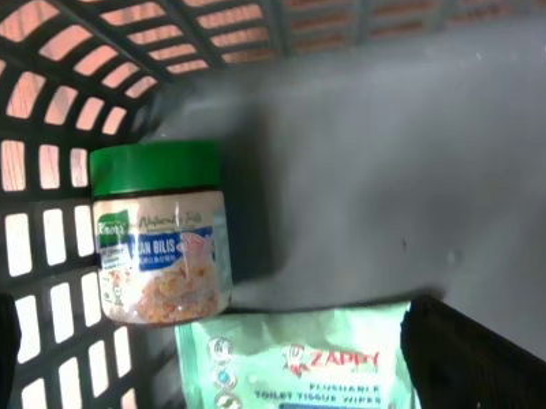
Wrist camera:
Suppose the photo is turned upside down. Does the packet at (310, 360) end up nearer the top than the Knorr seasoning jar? yes
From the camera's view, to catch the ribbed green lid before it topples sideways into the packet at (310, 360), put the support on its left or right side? right
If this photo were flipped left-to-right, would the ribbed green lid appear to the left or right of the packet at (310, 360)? right
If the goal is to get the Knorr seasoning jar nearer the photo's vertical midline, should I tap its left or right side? left
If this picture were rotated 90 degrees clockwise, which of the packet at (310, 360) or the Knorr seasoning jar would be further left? the packet
